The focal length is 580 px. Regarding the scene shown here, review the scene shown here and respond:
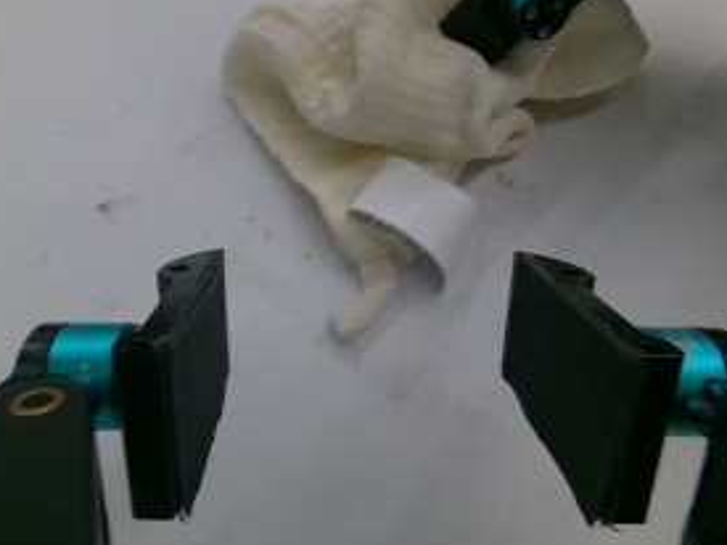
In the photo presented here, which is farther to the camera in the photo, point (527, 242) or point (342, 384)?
point (527, 242)

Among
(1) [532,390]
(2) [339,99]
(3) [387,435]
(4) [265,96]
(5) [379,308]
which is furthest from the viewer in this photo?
(4) [265,96]

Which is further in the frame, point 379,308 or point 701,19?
point 701,19

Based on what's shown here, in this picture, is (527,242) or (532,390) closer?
(532,390)

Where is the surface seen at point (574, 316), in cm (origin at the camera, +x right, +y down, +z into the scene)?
(3.0, 0.6, 8.6)

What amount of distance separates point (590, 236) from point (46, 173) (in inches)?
7.81

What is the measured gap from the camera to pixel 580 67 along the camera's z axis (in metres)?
0.234

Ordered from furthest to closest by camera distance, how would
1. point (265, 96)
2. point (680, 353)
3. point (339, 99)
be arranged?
point (265, 96)
point (339, 99)
point (680, 353)

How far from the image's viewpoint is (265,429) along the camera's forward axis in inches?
5.99

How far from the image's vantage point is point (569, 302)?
0.088 m

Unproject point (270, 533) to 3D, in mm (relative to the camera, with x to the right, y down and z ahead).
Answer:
(-22, 63, 137)

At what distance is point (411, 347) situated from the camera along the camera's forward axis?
0.566ft

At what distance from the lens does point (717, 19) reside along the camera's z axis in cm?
31.4

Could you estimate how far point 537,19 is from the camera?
192mm

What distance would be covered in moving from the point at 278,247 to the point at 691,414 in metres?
0.136

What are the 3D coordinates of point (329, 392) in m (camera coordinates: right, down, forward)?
(-0.010, 0.034, 0.161)

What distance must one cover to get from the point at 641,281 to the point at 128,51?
9.19 inches

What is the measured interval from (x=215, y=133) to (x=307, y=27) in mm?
54

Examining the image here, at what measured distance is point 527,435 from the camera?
0.523ft

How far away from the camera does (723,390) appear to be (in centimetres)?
7.5

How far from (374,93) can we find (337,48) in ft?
0.113

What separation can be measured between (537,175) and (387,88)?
7.1cm

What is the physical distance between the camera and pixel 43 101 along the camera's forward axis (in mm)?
229
